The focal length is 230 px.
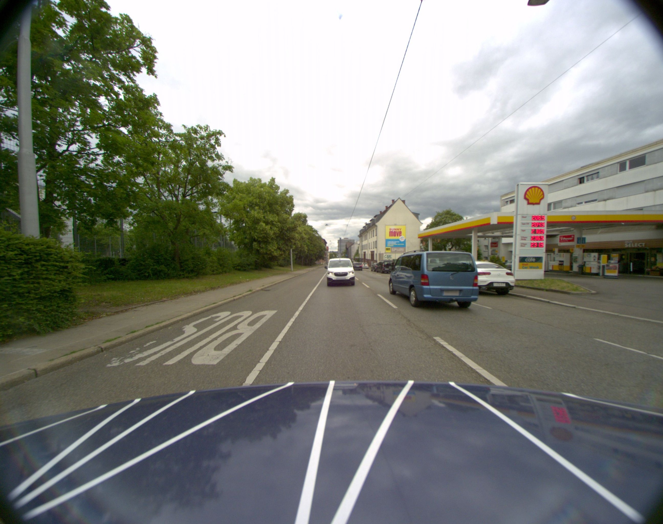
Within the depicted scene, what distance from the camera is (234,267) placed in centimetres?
2502

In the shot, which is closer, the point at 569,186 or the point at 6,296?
the point at 6,296

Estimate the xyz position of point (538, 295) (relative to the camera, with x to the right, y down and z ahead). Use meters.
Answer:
(10.03, 1.50, 11.36)

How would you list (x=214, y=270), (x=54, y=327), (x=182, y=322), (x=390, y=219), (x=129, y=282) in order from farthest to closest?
(x=390, y=219)
(x=214, y=270)
(x=129, y=282)
(x=182, y=322)
(x=54, y=327)

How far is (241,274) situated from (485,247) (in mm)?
56010

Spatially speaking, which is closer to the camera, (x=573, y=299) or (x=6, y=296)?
(x=6, y=296)

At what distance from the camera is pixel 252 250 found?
2623 centimetres

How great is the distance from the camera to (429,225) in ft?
195

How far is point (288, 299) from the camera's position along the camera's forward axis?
1059 centimetres

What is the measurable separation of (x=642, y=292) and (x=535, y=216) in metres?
5.65

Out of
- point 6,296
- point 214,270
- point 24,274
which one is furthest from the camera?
point 214,270

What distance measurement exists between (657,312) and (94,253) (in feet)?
73.7

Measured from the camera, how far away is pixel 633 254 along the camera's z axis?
2779 centimetres

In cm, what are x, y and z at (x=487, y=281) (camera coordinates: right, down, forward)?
(397, 43, 600)

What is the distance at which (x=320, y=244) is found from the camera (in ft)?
211

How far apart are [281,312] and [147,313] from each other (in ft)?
13.6

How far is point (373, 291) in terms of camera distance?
13.1 meters

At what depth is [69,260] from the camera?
5108 millimetres

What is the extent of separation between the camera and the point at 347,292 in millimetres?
13326

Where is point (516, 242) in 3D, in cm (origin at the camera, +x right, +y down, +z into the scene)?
(1123, -134, 1420)

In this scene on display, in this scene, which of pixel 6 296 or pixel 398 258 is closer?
pixel 6 296

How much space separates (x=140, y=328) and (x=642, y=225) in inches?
1416

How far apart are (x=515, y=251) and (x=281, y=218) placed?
22.1 metres
